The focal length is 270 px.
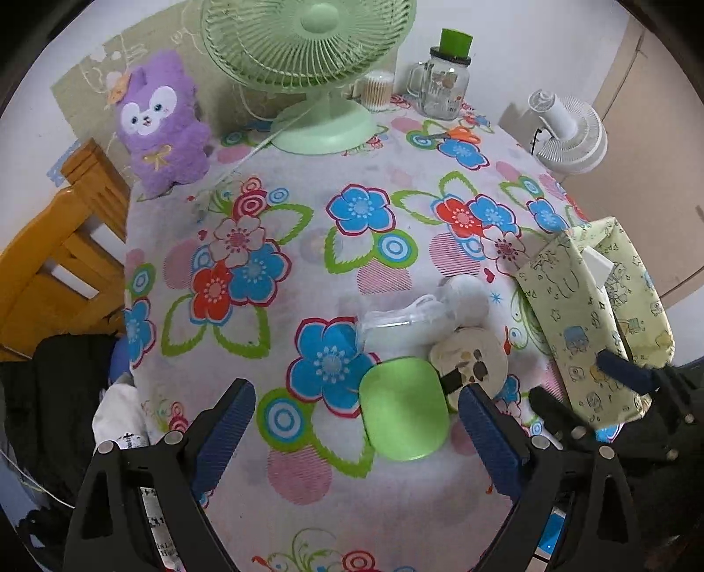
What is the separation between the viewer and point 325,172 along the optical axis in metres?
0.327

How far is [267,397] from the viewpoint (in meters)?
0.224

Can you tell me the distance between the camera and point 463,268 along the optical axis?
0.913 ft

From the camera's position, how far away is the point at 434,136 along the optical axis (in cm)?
37.2

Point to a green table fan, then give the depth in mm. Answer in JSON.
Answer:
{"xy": [321, 128], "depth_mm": 337}

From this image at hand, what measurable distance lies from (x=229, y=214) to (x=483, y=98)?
73.9 centimetres

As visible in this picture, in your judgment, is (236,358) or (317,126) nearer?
(236,358)

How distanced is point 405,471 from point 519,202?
1.242 ft

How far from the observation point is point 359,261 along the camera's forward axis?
27.7 centimetres

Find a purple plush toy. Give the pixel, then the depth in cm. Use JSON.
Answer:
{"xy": [161, 123], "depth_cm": 22.4}

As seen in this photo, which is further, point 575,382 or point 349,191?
point 349,191

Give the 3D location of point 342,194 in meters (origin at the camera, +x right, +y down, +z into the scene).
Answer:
(-0.015, -0.138, 0.311)

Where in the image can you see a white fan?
[568, 132]

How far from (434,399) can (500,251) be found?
194 mm

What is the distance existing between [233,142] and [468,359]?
0.467 metres

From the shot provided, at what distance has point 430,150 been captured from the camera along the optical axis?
13.99 inches

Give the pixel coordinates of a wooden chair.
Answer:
[57, 260]

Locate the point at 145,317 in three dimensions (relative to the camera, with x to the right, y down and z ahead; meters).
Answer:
(-0.244, 0.012, 0.247)

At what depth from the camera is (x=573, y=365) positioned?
0.205 metres

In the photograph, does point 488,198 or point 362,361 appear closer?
point 362,361

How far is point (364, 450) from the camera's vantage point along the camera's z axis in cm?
21.0

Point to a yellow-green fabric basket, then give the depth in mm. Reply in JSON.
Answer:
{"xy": [585, 326], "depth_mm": 182}

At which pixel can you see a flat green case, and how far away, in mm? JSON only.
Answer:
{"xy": [403, 409], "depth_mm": 218}
